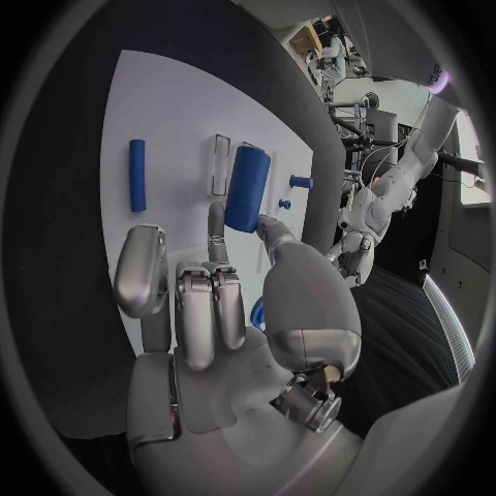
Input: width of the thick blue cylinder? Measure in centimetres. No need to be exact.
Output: 3 cm
